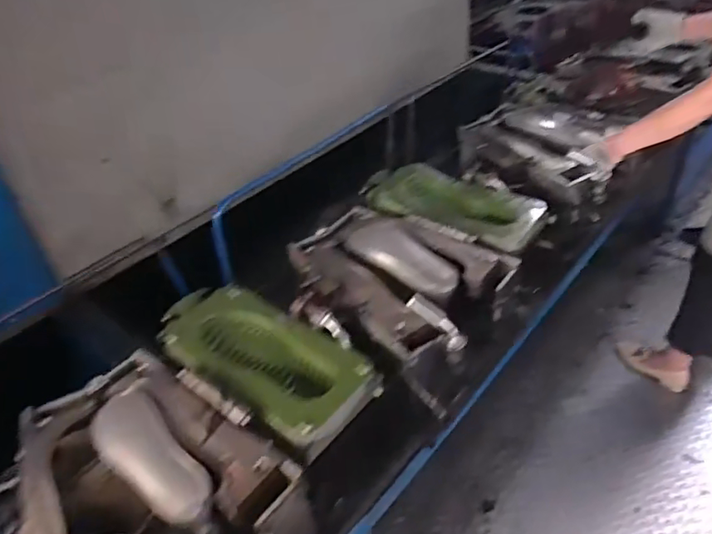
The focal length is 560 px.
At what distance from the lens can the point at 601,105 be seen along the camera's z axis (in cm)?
148.1

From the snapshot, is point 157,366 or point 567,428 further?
point 567,428

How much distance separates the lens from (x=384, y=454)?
36.14 inches

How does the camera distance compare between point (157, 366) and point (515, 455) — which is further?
point (515, 455)

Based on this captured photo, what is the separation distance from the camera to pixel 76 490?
911mm

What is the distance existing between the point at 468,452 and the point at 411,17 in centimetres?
160.1

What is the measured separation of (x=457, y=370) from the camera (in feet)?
3.07

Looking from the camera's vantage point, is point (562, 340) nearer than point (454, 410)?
No

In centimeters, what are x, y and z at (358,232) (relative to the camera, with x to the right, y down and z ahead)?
(0.5, -6.8, 111.9)

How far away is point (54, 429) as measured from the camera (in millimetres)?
829

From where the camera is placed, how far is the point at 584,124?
1.49 m

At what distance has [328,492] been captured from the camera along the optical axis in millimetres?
847

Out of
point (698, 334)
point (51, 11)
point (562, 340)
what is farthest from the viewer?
point (562, 340)

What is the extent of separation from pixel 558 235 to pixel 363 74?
3.579 ft

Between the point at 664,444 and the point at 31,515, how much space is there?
5.323 feet

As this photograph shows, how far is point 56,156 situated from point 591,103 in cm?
138.8

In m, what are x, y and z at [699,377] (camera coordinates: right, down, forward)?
(1.126, 0.362, 1.832)

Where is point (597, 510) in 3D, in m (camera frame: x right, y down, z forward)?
(0.649, 0.653, 1.500)

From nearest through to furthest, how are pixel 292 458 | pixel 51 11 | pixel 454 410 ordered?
pixel 292 458, pixel 454 410, pixel 51 11

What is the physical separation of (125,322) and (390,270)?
2.850ft

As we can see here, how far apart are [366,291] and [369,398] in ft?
0.75

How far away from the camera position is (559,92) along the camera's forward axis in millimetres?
1612

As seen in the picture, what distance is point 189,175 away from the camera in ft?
5.51
